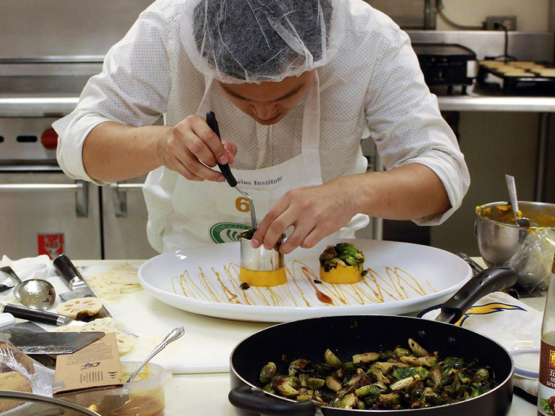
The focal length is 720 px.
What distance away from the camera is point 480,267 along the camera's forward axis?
145 centimetres

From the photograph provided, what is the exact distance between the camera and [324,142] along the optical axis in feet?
5.50

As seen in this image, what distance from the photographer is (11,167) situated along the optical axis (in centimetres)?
260

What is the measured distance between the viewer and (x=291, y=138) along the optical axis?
5.45 feet

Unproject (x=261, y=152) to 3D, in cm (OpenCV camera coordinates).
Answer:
(-4, -13, 165)

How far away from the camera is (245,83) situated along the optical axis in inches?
53.3

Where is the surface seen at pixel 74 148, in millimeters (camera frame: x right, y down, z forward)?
(-426, -124, 1525)

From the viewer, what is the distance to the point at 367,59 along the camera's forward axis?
61.9 inches

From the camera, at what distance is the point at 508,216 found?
4.85 ft

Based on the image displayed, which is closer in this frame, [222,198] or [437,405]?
[437,405]

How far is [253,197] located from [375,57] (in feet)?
1.35

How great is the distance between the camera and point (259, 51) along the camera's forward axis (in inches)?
49.9

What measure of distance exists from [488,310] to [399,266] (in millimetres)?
327

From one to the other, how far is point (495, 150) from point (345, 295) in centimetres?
200

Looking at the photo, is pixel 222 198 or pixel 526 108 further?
pixel 526 108

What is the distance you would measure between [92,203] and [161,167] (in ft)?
3.12

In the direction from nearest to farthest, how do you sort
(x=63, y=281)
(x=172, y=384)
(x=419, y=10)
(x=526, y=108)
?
(x=172, y=384) < (x=63, y=281) < (x=526, y=108) < (x=419, y=10)

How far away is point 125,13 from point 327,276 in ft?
6.80

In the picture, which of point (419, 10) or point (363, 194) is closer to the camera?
point (363, 194)

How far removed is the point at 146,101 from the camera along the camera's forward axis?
1.60 m

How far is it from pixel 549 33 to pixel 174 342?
99.9 inches

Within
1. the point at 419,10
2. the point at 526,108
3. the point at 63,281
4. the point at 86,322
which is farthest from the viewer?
the point at 419,10

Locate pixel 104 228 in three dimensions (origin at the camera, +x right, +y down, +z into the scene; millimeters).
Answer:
(-633, 75, 2662)
